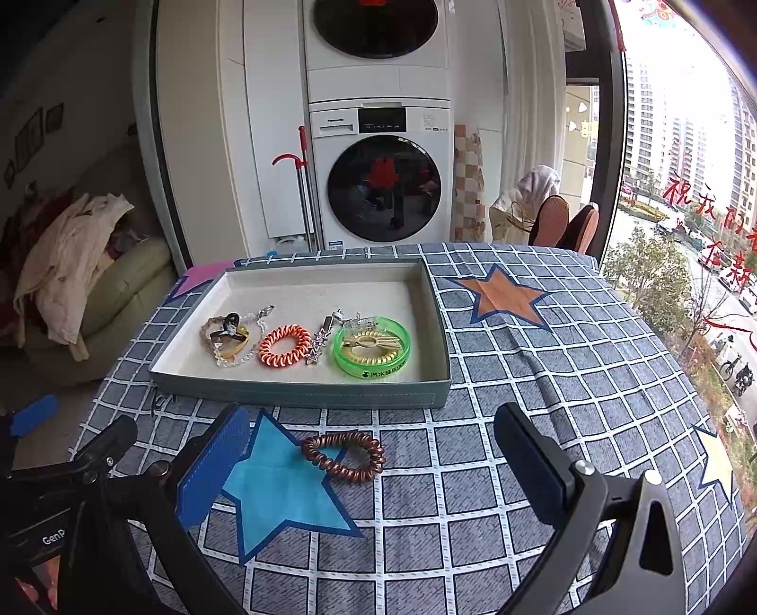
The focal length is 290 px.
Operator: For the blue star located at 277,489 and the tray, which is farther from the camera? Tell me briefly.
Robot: The tray is further away.
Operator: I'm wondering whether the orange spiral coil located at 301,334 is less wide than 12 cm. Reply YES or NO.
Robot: YES.
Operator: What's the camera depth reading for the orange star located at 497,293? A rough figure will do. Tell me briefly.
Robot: Roughly 36 cm from the viewpoint.
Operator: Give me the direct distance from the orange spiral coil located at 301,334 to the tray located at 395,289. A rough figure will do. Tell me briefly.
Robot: Looks like 14 cm.
